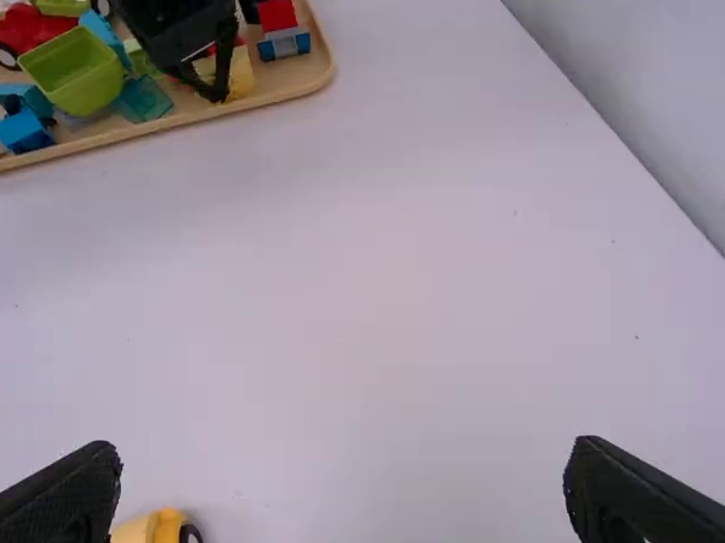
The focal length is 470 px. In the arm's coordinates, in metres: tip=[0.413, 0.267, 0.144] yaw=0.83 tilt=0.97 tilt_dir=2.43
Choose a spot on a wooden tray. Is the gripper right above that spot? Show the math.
Wooden tray: at (295, 77)
Going straight down, the gripper lands at: (363, 524)
Gap right in the image ≈ -0.051 m
Gap up in the image ≈ 0.359 m
Image right, in the arm's axes = (cos(yaw), sin(yaw)) = (cos(0.83), sin(0.83)) = (0.675, 0.738)
Image up, in the arm's axes = (-sin(yaw), cos(yaw)) = (-0.738, 0.675)
Move = gap right · image right + gap up · image up = -0.051 · (0.675, 0.738) + 0.359 · (-0.738, 0.675) = (-0.299, 0.205) m
New position = tip + move = (0.413, 0.267) + (-0.299, 0.205) = (0.114, 0.472) m
Distance to move = √((-0.299)² + 0.205²) = 0.363 m
Lined up (within 0.02 m)? 0.363 ≥ 0.02, so no
